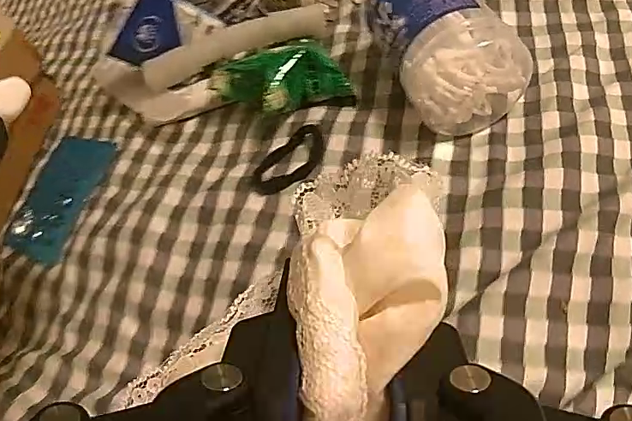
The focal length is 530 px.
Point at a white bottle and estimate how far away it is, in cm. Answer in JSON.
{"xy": [464, 65], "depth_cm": 24.3}
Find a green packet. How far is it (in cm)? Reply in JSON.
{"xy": [289, 77], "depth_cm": 28.5}
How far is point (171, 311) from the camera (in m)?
0.246
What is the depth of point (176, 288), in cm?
25.3
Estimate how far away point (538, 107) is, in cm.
26.5
